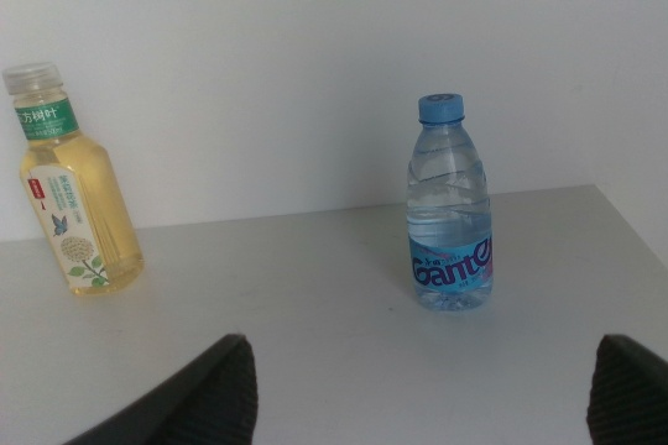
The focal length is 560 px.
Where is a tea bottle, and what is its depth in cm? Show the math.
Pixel: (74, 186)
Endpoints: (23, 65), (113, 290)
Apparent size = √((113 - 23)² + (290 - 65)²) = 242 px
Real size ≈ 20.7 cm
Distance from the camera = focal length × real size / apparent size = 560 × 20.7 / 242 = 47.9 cm
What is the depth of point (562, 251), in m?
0.510
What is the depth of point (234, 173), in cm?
62.9
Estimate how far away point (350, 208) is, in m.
0.649
